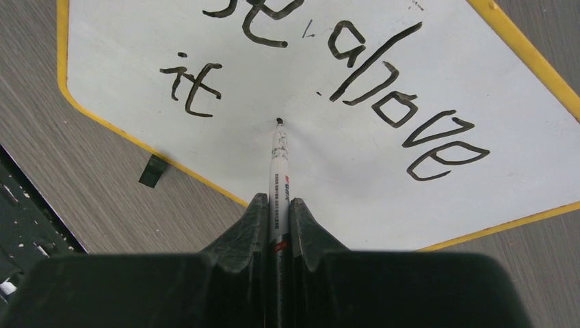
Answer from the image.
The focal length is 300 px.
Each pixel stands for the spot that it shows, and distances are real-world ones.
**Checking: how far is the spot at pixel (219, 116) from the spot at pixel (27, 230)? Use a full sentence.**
The 3D distance between the spot at pixel (219, 116) and the spot at pixel (27, 230) comes to 19.3cm.

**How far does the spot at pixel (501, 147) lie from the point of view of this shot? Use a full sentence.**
The camera is separated from the spot at pixel (501, 147) by 15.6cm.

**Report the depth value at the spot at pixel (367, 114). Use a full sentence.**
The spot at pixel (367, 114) appears at a camera distance of 16.1cm.

